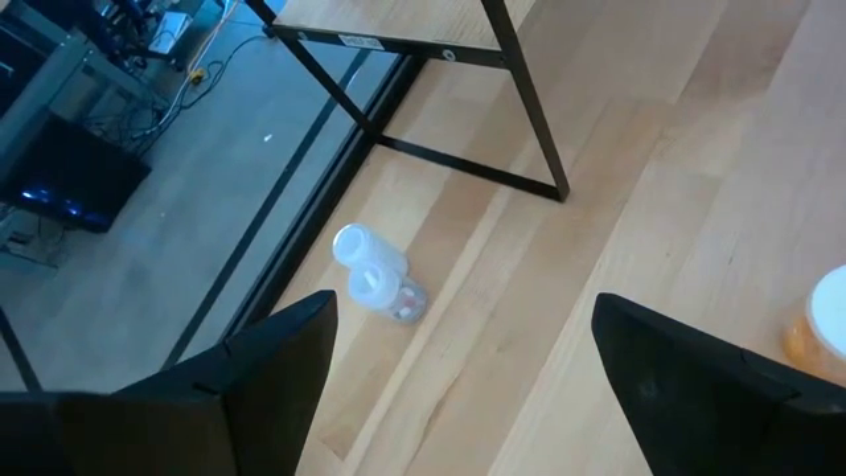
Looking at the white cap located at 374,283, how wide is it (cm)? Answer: Approximately 3.5 centimeters
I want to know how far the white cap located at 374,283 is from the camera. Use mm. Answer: Approximately 292 millimeters
